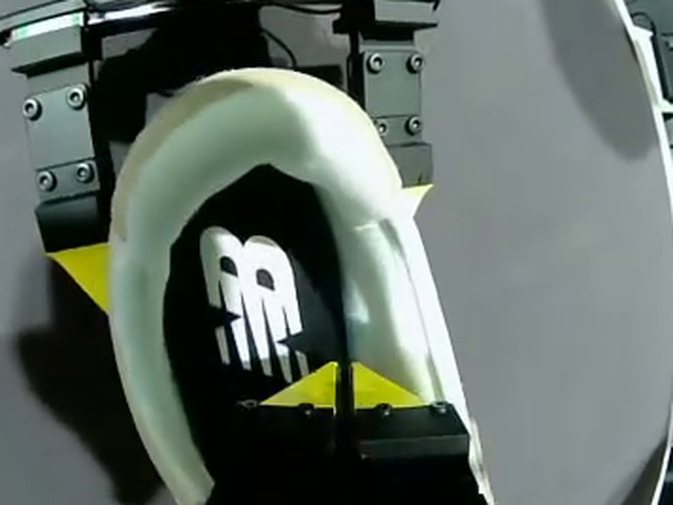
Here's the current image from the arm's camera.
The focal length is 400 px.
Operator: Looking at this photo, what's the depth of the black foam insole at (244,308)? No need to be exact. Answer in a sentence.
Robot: I'd say 0.12 m.
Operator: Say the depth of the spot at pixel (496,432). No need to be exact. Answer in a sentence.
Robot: I'd estimate 0.21 m.
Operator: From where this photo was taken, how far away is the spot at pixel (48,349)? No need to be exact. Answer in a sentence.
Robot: It's roughly 0.14 m from the lens.
